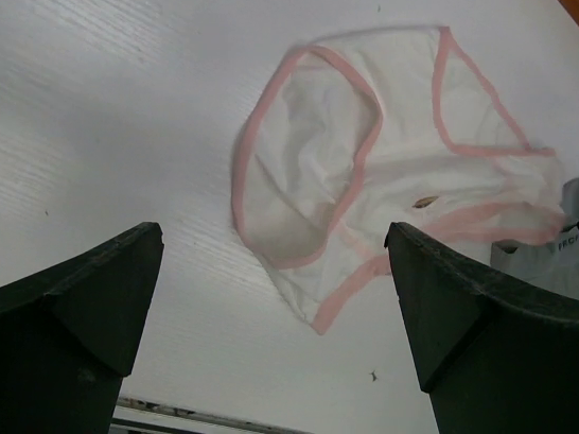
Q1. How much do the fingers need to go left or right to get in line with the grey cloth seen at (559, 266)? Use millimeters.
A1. Right: 299 millimeters

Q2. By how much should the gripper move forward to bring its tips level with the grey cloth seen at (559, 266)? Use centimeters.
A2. Approximately 13.0 centimeters

